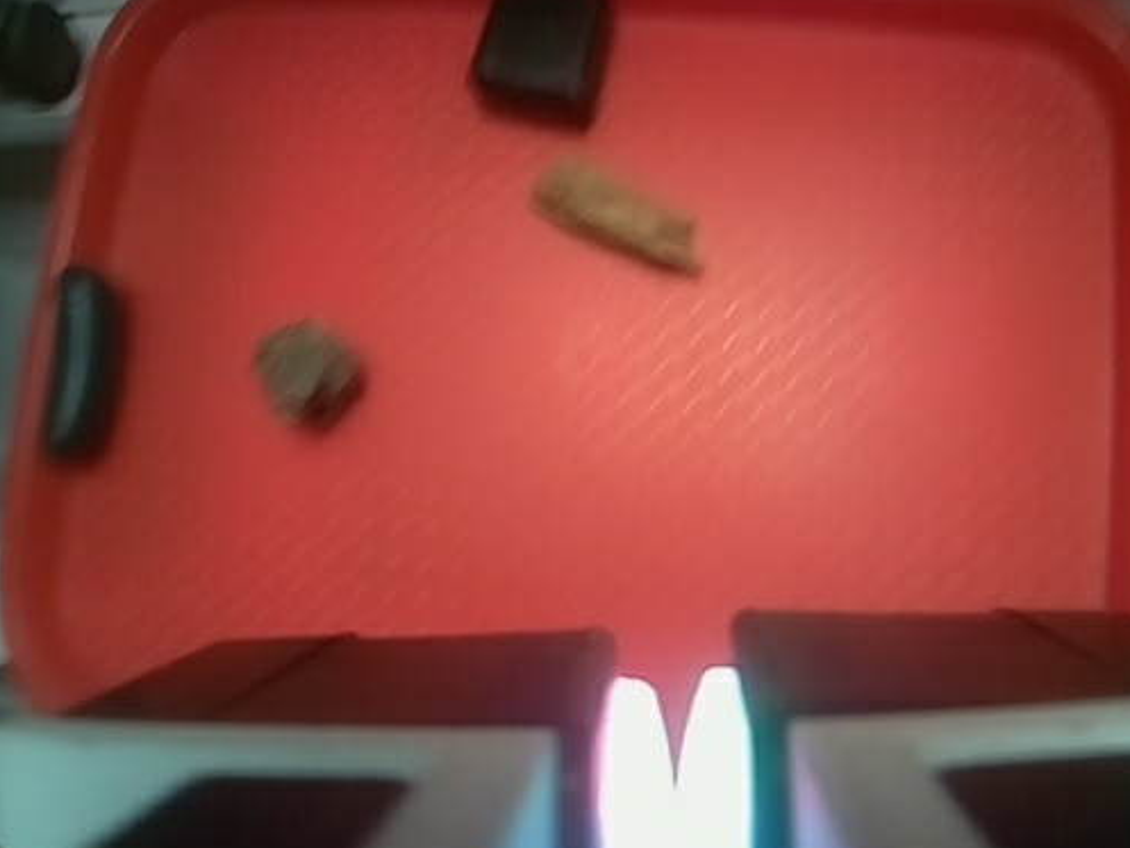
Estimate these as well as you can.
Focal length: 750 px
In the camera image, which way should you not move to go from the black block at pixel x=544, y=48 toward the lumpy grey-brown rock, right or left?
1: left
2: right
=> 2
Does hugging the left side of the frame give more or less clearance from the lumpy grey-brown rock than hugging the right side?
1: more
2: less
=> 2
